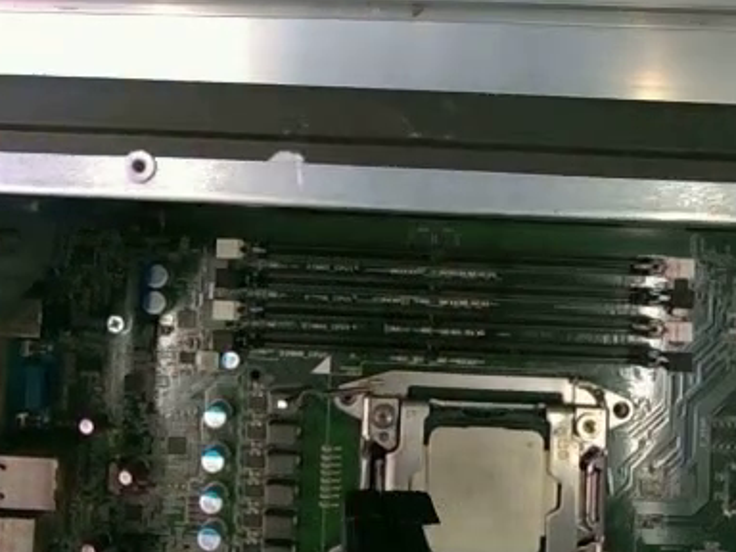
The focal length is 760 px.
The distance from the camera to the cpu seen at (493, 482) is 26.2 cm.
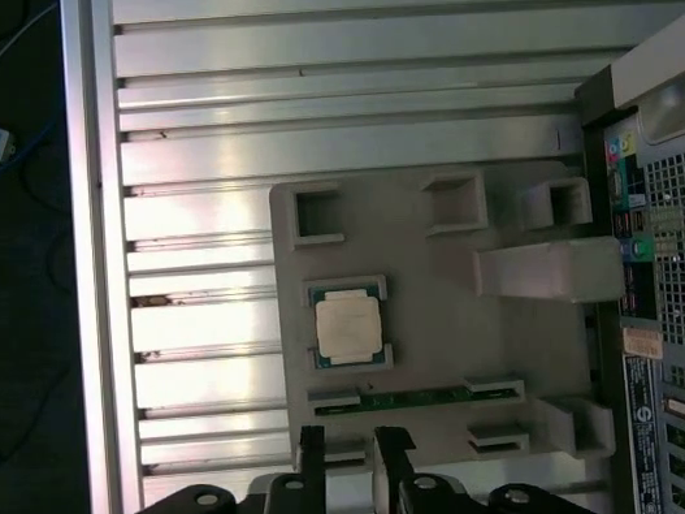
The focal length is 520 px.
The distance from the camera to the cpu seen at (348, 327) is 34.8 cm.
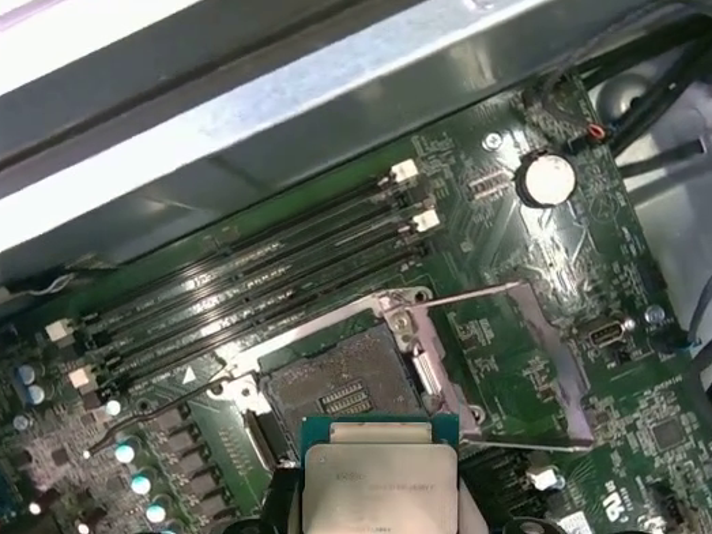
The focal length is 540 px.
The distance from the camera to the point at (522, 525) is 11.3 cm.
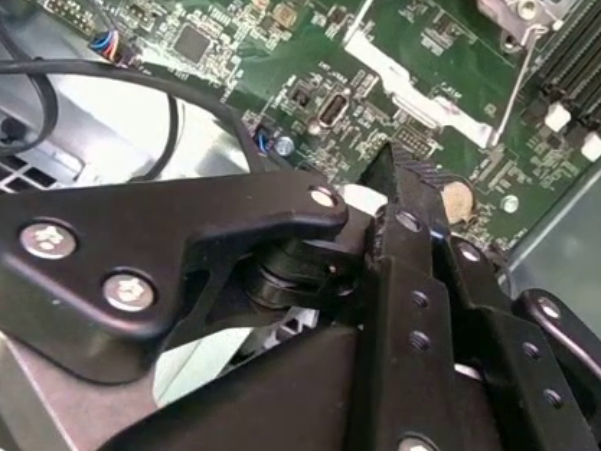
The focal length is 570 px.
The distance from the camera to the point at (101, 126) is 25.6 cm.
